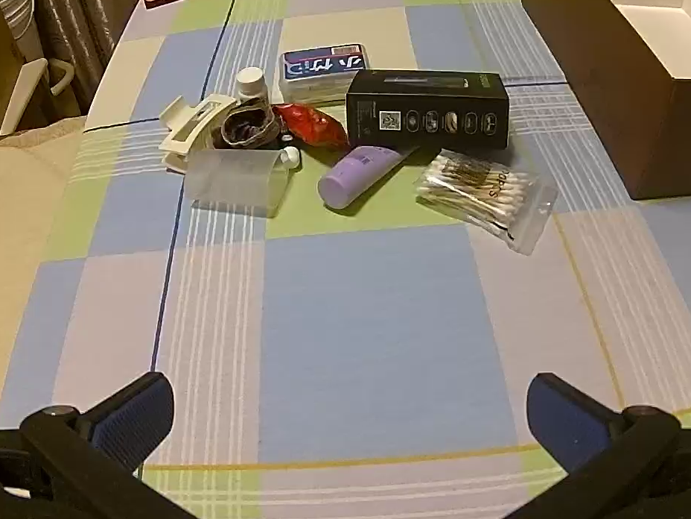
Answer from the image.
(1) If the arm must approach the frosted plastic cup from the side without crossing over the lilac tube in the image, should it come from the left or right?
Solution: left
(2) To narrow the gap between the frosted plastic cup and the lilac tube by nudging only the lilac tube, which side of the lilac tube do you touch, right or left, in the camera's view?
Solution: right
